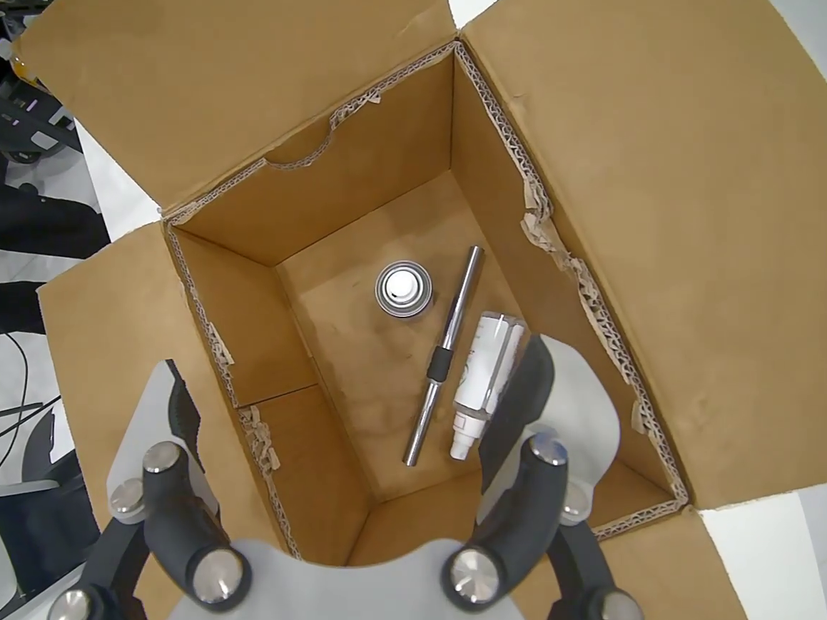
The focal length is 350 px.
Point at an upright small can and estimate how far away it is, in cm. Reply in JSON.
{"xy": [404, 290], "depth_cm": 25.4}
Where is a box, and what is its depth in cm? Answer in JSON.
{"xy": [594, 163], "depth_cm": 16.6}
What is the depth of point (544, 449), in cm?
7.2
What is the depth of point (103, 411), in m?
0.239
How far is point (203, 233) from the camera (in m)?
0.282
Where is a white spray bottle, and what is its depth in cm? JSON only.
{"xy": [488, 377], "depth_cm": 30.4}
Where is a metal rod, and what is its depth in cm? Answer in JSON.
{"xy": [444, 355], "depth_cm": 33.5}
